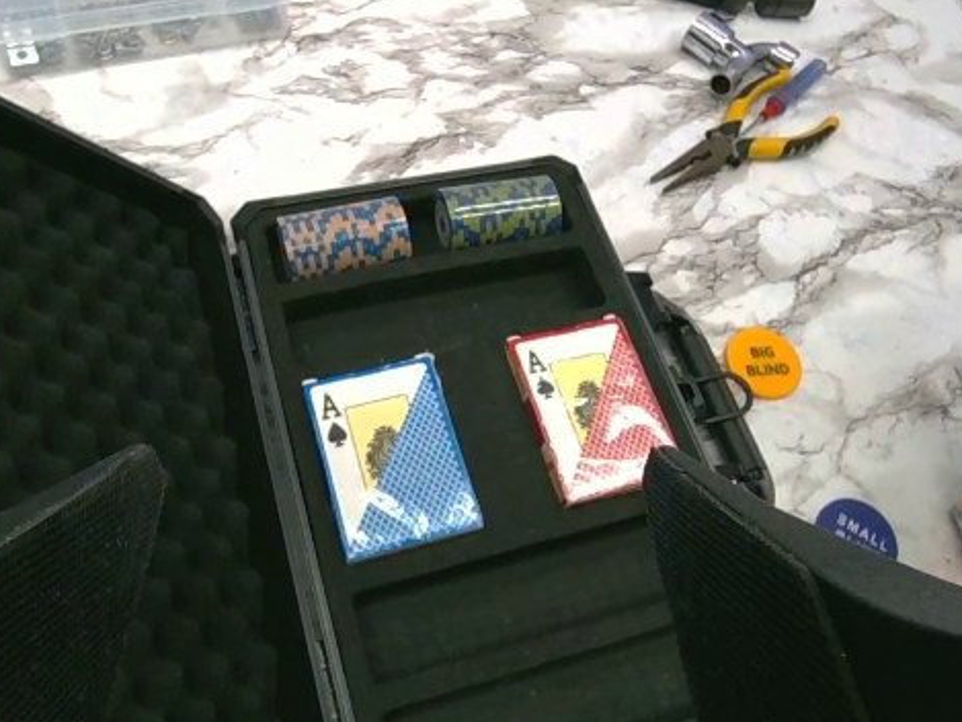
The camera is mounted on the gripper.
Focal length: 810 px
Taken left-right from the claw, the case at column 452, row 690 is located 1.3 centimetres right.
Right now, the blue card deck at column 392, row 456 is 23.5 centimetres from the gripper tips.
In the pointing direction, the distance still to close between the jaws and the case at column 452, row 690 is 3.3 centimetres.
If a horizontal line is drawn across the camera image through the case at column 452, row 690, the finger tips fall above it.
